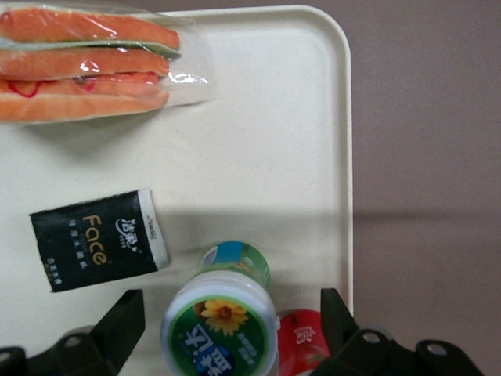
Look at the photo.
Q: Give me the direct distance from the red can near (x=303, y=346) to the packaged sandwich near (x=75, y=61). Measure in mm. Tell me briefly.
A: Best guess: 195 mm.
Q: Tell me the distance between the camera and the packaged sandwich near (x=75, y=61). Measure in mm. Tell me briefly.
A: Looks like 135 mm.
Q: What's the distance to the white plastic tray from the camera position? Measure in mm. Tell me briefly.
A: Estimated at 212 mm.
